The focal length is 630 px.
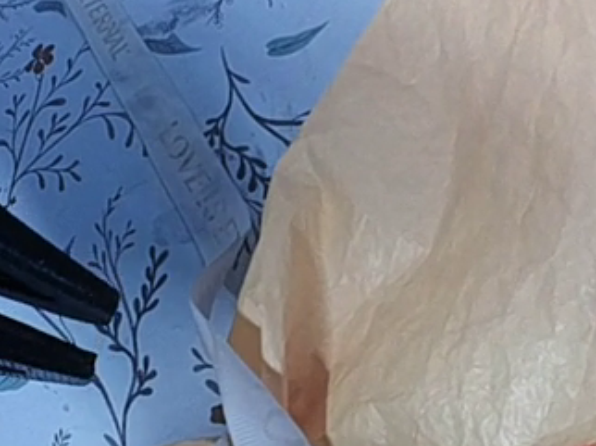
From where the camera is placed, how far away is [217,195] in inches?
8.87

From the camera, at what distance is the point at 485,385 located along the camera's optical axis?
9.7cm

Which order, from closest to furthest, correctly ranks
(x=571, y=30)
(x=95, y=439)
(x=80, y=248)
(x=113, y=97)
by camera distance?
(x=571, y=30), (x=95, y=439), (x=80, y=248), (x=113, y=97)

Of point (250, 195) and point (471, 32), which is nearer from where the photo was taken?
point (471, 32)

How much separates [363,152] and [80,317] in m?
0.076

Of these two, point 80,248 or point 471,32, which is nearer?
point 471,32

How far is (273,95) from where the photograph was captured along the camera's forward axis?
23.7 centimetres

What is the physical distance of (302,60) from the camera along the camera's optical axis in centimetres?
24.0

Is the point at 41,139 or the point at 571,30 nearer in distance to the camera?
the point at 571,30

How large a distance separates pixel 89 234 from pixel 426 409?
171 mm

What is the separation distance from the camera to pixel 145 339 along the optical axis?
0.694 ft

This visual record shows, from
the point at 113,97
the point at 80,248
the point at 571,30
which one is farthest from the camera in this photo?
the point at 113,97

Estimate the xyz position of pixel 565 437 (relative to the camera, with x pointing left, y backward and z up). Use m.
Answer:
(-0.042, -0.088, -0.033)

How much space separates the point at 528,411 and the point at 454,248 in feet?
0.123

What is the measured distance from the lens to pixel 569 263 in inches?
3.77

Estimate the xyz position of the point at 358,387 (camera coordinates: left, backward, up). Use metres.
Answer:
(-0.012, -0.120, -0.032)

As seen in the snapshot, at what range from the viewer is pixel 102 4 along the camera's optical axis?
0.294 m

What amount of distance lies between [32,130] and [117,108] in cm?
4.8

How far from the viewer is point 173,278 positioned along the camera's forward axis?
0.218 m

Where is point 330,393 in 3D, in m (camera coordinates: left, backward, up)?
(-0.007, -0.128, -0.035)

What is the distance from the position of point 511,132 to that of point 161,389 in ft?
0.467

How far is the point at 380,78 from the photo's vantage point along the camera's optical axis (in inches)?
6.26

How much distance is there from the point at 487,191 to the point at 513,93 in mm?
21
